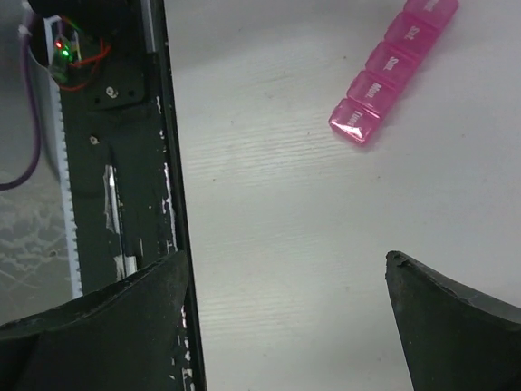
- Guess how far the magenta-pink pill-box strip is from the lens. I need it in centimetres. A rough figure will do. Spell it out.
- thirty centimetres
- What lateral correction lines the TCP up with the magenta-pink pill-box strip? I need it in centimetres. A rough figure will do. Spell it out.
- nine centimetres to the right
